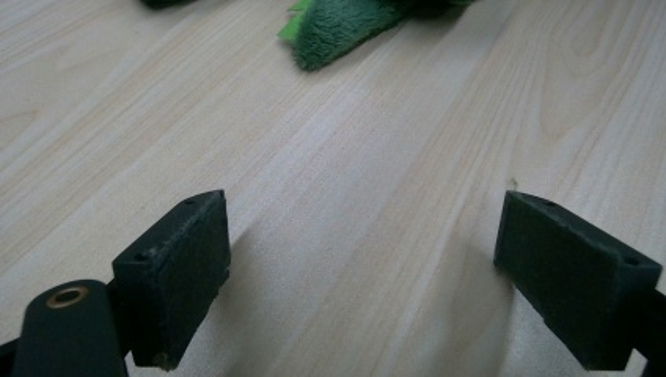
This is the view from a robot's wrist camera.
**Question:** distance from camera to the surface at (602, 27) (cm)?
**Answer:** Its depth is about 15.4 centimetres.

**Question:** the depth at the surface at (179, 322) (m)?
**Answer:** About 0.064 metres from the camera.

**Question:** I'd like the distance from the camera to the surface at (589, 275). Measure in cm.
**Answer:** I'd say 6.0 centimetres.

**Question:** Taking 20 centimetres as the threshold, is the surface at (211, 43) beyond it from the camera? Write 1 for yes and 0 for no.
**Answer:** 0

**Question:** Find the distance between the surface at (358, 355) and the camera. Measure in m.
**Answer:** Roughly 0.091 metres from the viewpoint.

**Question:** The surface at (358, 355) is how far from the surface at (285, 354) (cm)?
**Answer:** Roughly 2.0 centimetres.

